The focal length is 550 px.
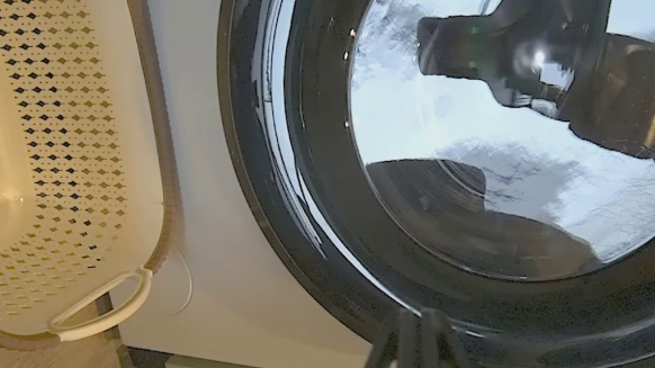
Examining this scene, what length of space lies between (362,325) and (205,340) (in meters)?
0.217

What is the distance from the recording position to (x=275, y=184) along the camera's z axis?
0.484 metres

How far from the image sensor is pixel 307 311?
1.819ft

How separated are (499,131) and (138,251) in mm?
341

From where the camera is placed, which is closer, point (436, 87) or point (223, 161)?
point (436, 87)

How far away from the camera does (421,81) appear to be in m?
0.462

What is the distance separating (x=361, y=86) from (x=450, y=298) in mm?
198

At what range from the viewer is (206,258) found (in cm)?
58.0

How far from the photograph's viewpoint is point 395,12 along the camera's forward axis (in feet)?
1.490

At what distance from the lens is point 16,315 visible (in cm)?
43.4

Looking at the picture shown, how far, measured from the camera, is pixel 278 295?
0.561 m

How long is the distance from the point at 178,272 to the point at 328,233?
0.200 m

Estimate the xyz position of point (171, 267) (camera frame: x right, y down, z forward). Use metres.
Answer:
(-0.160, 0.089, 0.601)

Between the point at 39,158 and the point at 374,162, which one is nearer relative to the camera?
the point at 374,162

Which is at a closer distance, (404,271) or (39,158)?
(404,271)

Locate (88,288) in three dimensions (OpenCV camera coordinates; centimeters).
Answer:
(-19.6, 8.8, 48.4)

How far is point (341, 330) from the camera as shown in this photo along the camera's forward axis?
1.789 feet

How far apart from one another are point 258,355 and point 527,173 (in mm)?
345

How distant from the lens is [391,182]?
491 mm

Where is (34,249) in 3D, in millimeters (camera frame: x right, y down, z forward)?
(-262, 61, 537)

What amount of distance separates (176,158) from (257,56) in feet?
0.487
